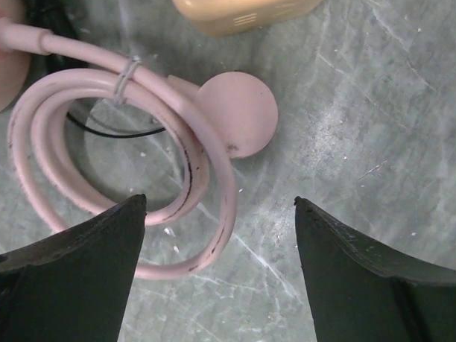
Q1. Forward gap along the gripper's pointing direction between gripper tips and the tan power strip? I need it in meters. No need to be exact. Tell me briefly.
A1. Still 0.02 m.

